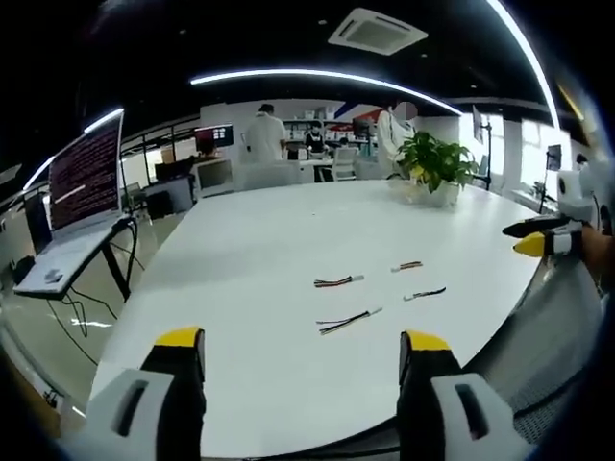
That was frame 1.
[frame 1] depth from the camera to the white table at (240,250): 0.48 m
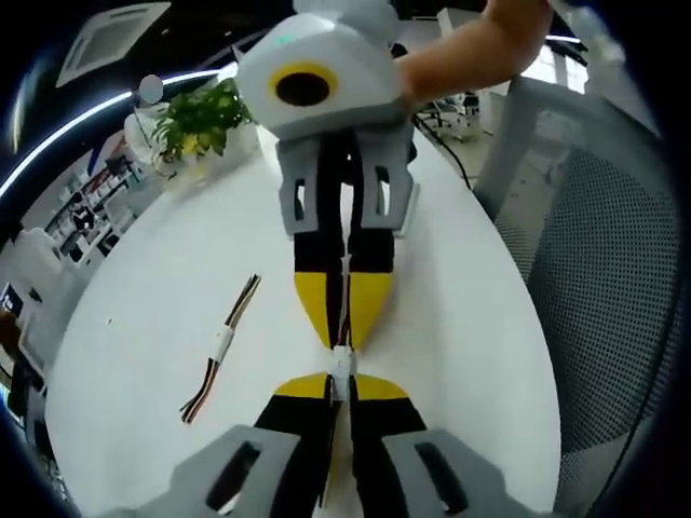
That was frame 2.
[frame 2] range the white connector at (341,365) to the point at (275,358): 0.06 m
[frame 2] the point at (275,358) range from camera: 0.15 m
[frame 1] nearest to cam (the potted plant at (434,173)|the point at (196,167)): the potted plant at (434,173)
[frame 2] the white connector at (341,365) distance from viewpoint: 0.13 m
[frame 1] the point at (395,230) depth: 0.53 m
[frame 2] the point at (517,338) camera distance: 0.12 m
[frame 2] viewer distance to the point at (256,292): 0.20 m
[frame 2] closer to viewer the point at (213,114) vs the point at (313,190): the point at (313,190)
